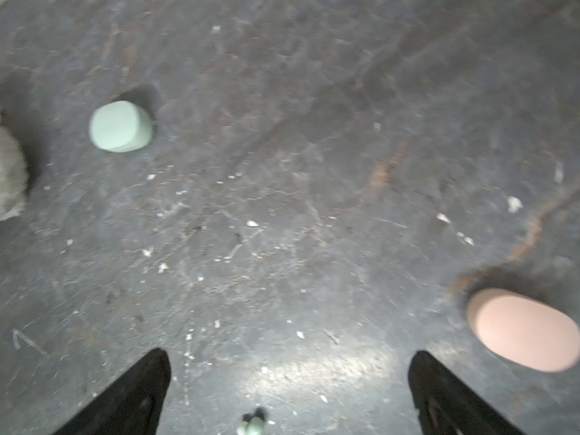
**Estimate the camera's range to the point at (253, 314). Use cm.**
Around 24.4 centimetres

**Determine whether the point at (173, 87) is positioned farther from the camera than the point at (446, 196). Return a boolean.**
True

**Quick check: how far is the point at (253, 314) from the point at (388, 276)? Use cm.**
Around 12.8 centimetres

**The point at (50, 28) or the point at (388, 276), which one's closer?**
The point at (388, 276)

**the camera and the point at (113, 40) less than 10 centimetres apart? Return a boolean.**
False

